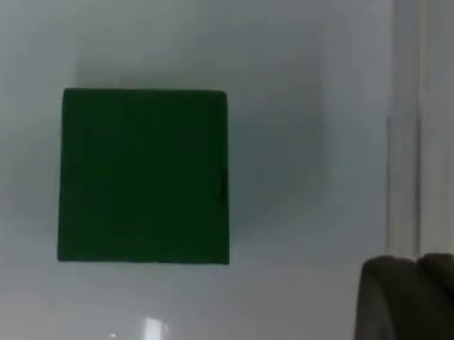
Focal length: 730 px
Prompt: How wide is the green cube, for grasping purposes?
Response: Approximately 4.8 cm

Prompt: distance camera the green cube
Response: Approximately 21.0 cm

